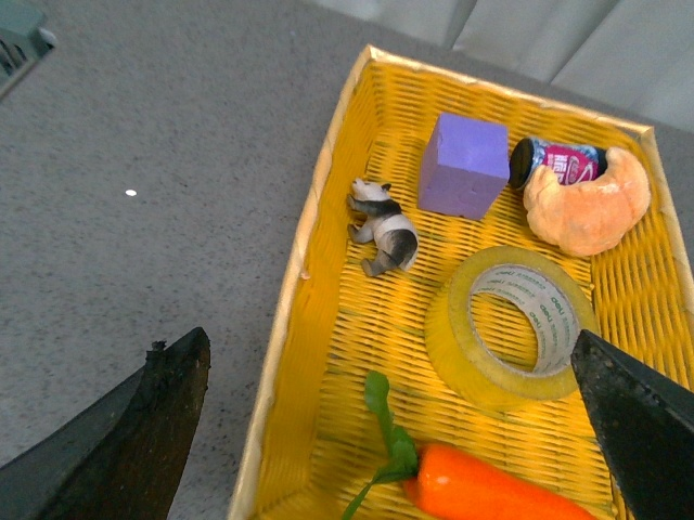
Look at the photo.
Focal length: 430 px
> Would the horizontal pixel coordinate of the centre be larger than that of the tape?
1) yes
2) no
2)
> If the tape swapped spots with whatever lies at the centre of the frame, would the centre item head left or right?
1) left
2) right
2)
